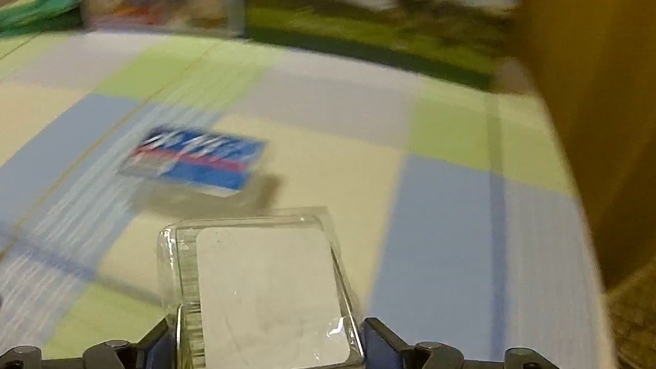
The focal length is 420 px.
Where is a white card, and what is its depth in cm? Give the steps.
Location: (268, 293)
Endpoints: (200, 303), (337, 291)
Size in pixels = sqrt((337 - 200)^2 + (303 - 291)^2) = 138 px
Physical size: about 4.4 cm
Depth = focal length * physical size / size in pixels = 420 * 4.4 / 138 = 13.4 cm
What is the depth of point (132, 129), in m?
0.311
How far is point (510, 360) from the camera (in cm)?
7.8
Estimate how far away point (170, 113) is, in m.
0.326
